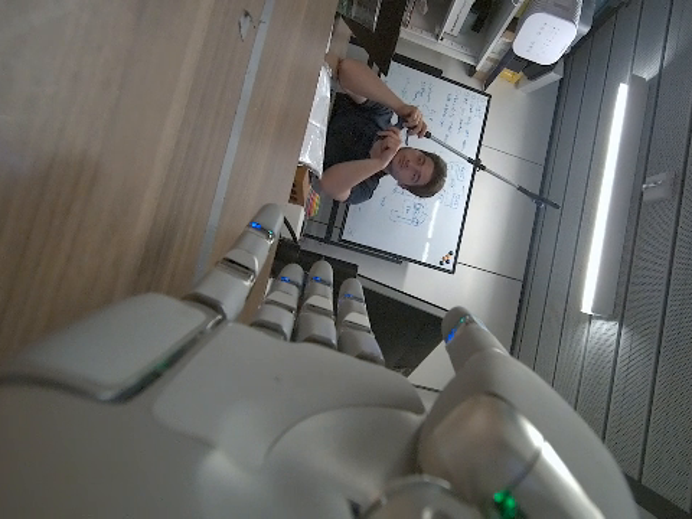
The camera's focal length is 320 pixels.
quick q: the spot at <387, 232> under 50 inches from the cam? no
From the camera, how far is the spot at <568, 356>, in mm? 1677 millimeters, roughly.
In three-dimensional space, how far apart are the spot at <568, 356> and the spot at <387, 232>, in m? Best guess: 1.248 meters.
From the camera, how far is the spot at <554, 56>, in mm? Close to 1698 millimeters.
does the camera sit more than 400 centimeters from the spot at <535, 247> no
